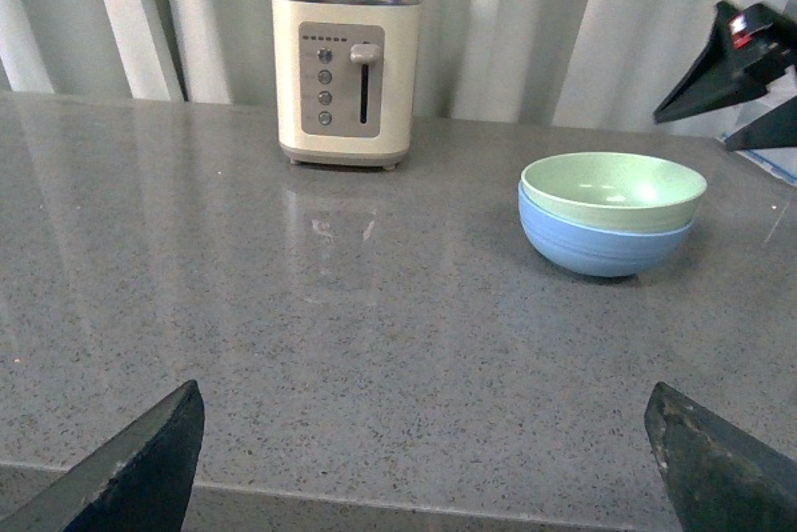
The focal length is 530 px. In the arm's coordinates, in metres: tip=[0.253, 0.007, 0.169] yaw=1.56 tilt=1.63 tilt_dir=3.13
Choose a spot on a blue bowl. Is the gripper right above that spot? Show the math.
Blue bowl: at (581, 248)
Where the gripper would land: below the image
Error right in the image ≈ 0.151 m
Error up in the image ≈ 0.282 m
Image right, in the arm's axes = (cos(yaw), sin(yaw)) = (cos(1.56), sin(1.56)) = (0.011, 1.000)
Image up, in the arm's axes = (-sin(yaw), cos(yaw)) = (-1.000, 0.011)
Move = error right · image right + error up · image up = 0.151 · (0.011, 1.000) + 0.282 · (-1.000, 0.011) = (-0.280, 0.154) m
Target = tip + move = (0.253, 0.007) + (-0.280, 0.154) = (-0.027, 0.161) m
Length of the move = √((-0.280)² + 0.154²) = 0.320 m
Lined up (within 0.02 m)? 0.320 ≥ 0.02, so no
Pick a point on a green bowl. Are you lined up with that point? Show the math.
Green bowl: at (608, 191)
Where the gripper would land: below the image
Error right in the image ≈ 0.204 m
Error up in the image ≈ 0.371 m
Image right, in the arm's axes = (cos(yaw), sin(yaw)) = (cos(1.56), sin(1.56)) = (0.011, 1.000)
Image up, in the arm's axes = (-sin(yaw), cos(yaw)) = (-1.000, 0.011)
Move = error right · image right + error up · image up = 0.204 · (0.011, 1.000) + 0.371 · (-1.000, 0.011) = (-0.369, 0.208) m
Target = tip + move = (0.253, 0.007) + (-0.369, 0.208) = (-0.116, 0.215) m
Length of the move = √((-0.369)² + 0.208²) = 0.424 m
Lined up (within 0.02 m)? 0.424 ≥ 0.02, so no
